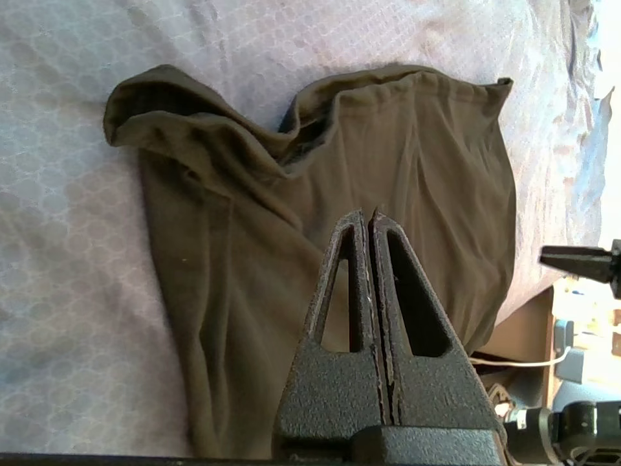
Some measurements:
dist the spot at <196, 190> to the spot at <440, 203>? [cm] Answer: 24.5 cm
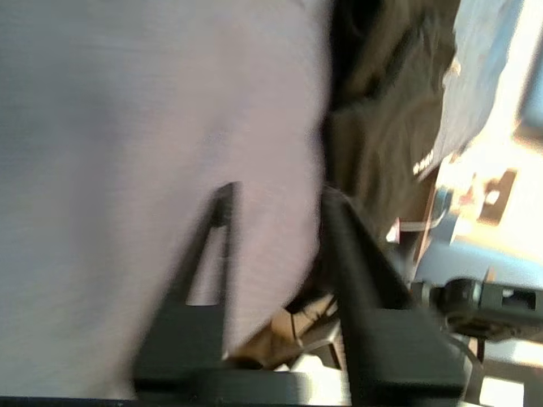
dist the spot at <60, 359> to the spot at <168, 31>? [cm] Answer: 11.3 cm
